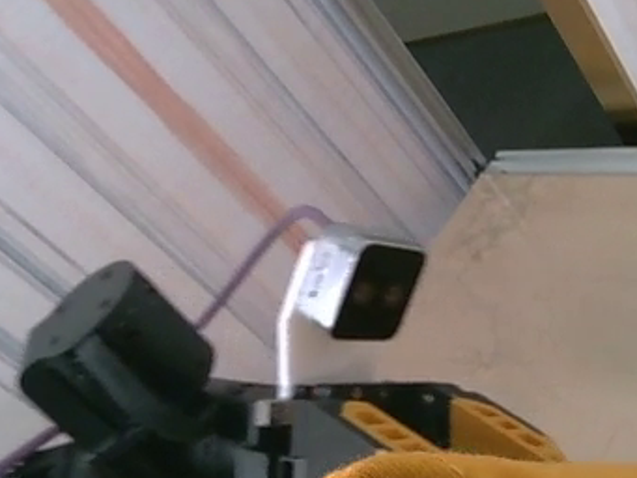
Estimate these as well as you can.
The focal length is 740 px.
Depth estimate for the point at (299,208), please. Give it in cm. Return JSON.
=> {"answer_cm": 90.1}
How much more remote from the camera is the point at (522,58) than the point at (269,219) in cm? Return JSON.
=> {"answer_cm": 193.0}
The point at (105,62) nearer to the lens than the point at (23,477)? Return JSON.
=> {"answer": false}
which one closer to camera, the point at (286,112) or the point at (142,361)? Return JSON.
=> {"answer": "point at (142,361)"}
